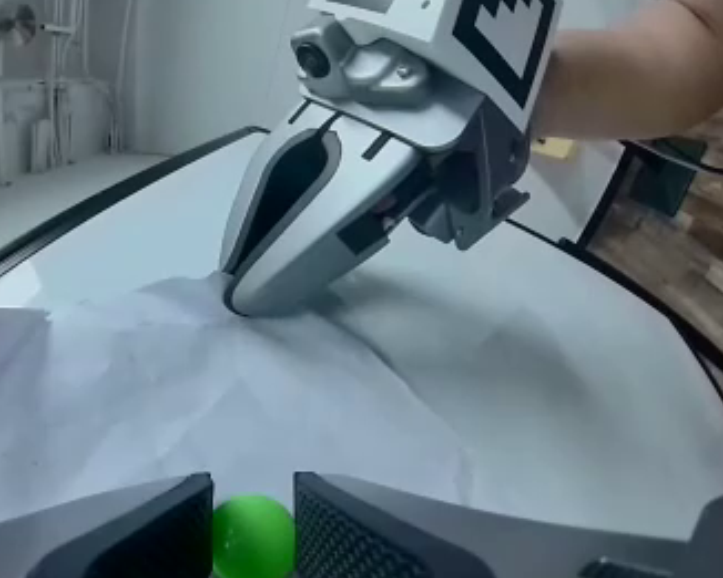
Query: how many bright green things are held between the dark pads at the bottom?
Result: just one
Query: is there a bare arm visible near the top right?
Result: yes, there is
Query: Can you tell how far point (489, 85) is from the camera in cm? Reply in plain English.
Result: 11.2 cm.
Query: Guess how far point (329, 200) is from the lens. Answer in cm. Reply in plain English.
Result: Depth: 13.2 cm.
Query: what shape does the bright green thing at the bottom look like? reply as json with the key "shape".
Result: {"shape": "round"}
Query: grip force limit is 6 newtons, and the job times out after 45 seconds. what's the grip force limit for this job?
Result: the grip force limit is 6 newtons.
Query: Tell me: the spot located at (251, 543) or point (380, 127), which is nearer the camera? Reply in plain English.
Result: The nearer one is the spot located at (251, 543).
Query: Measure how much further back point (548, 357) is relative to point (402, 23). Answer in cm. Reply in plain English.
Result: It's 14.2 cm deeper.
